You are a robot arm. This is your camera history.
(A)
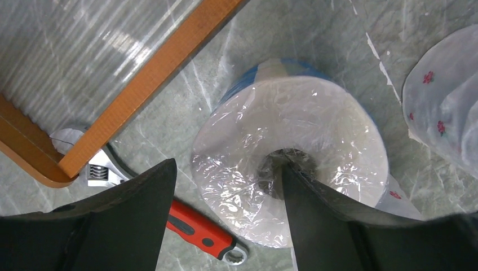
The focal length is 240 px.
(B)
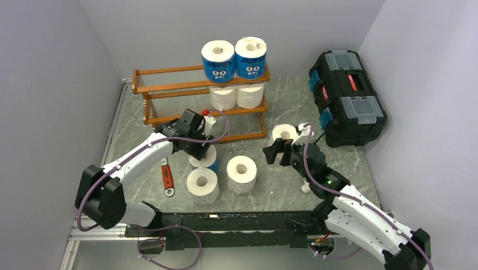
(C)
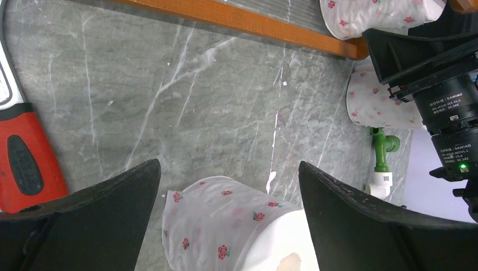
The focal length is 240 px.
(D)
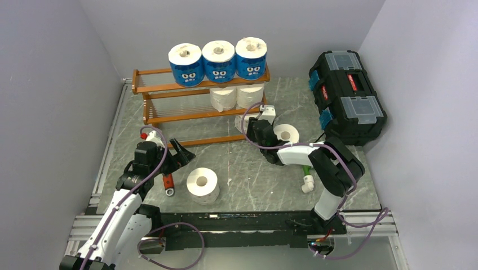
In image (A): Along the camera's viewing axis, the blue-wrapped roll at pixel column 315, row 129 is 126 mm out.
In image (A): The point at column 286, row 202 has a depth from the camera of 133 mm.
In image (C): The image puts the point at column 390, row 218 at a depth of 65 mm.
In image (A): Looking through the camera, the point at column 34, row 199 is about 305 mm away.
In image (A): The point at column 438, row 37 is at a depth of 193 mm.
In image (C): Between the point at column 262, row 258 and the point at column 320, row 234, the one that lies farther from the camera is the point at column 262, row 258.
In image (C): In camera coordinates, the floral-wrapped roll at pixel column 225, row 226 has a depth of 185 mm.
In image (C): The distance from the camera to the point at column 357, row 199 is 88 mm.
